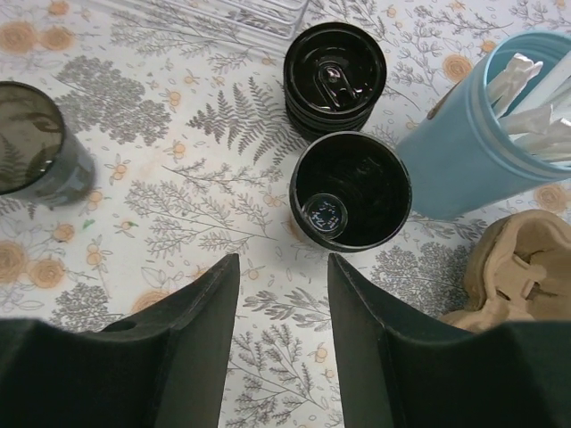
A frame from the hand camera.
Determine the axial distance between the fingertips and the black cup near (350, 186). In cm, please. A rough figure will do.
15 centimeters.
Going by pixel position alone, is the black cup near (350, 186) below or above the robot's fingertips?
Above.
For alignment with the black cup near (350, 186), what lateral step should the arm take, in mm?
Right 60 millimeters.
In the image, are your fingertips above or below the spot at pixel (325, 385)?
Above.
